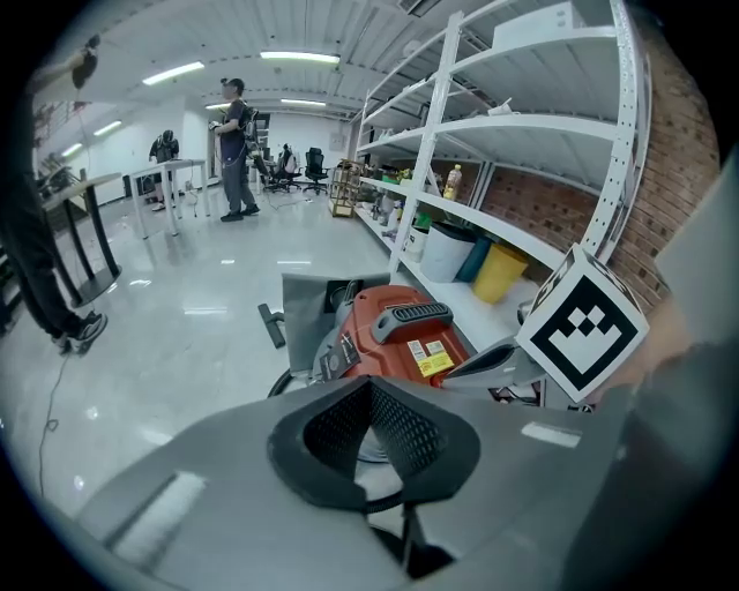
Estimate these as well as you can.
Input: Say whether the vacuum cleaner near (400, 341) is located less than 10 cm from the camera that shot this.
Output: no
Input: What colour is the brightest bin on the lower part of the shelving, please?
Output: Yellow
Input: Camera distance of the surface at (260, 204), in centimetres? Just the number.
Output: 240.8
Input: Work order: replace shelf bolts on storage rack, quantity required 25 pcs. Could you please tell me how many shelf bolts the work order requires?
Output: The work order requires 25 pcs.
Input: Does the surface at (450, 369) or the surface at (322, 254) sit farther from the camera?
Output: surface at (322, 254)
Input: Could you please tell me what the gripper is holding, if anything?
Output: The gripper doesn't appear to be holding anything.
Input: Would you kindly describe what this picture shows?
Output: A fisheye view over a gripper shows a workshop-like room with a red and grey machine, white metal shelving against a brick wall, and people standing near tables.
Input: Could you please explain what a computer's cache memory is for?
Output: Cache memory keeps frequently used data close to the processor so it can be accessed quickly.
